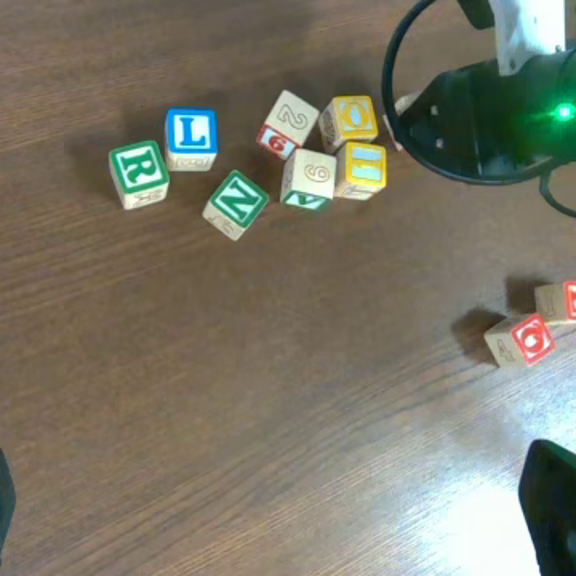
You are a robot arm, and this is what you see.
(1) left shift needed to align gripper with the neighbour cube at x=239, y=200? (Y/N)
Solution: Y
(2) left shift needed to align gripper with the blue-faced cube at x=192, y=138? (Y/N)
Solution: Y
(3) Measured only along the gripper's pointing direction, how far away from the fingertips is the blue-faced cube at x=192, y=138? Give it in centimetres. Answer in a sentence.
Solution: The fingertips would draw even with the blue-faced cube at x=192, y=138 after a forward move of 27.0 centimetres.
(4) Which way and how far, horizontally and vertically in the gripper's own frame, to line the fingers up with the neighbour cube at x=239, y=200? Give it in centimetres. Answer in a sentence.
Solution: The alignment correction needed for the neighbour cube at x=239, y=200 in the gripper's frame is 2.0 centimetres left and 2.4 centimetres down.
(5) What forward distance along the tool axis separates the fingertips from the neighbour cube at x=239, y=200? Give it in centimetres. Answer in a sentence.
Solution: The forward offset of the neighbour cube at x=239, y=200 from the gripper's fingertips along the approach axis is 25.4 centimetres.
